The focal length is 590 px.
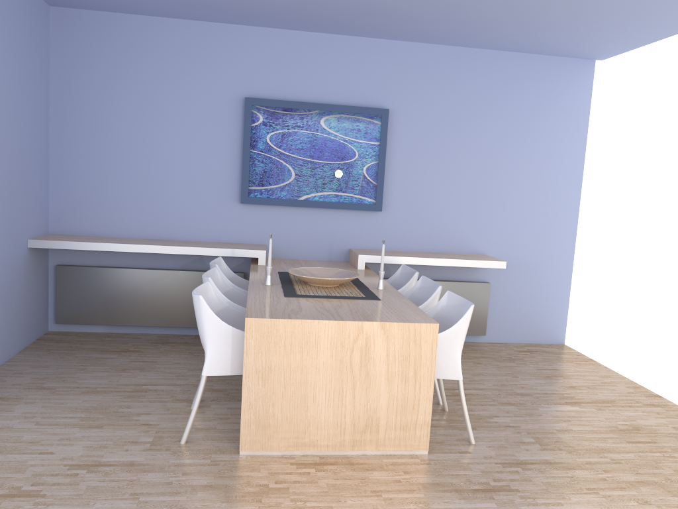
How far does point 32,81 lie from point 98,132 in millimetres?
635

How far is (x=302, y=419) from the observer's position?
9.96 feet

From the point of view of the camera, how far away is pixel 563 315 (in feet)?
18.7

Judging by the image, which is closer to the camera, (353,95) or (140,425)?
(140,425)

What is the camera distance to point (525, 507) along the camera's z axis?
2680 mm

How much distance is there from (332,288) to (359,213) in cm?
155

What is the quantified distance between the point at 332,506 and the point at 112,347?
280 centimetres

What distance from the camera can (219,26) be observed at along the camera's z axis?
4953 millimetres

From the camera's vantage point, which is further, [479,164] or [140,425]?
[479,164]

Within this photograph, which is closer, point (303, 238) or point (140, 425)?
point (140, 425)

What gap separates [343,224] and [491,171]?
4.78ft

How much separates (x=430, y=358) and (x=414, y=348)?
0.33 ft

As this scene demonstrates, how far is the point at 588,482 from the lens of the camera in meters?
2.96

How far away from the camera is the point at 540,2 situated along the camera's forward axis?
3920mm

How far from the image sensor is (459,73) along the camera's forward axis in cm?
527

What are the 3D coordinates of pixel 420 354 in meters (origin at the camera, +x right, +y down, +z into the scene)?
(0.43, 0.53, 3.08)

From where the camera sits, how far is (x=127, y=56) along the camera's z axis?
4.89 meters

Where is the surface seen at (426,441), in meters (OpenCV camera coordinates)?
(0.47, 1.00, 3.14)

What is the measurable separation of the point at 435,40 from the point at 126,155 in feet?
9.29

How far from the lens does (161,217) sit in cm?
508

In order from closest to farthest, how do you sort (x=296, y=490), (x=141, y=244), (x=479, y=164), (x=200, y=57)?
(x=296, y=490), (x=141, y=244), (x=200, y=57), (x=479, y=164)

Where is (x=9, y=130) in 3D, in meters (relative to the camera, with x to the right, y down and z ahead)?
(-2.30, -0.86, 4.10)

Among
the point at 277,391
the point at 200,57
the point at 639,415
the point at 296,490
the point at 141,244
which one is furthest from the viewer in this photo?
the point at 200,57
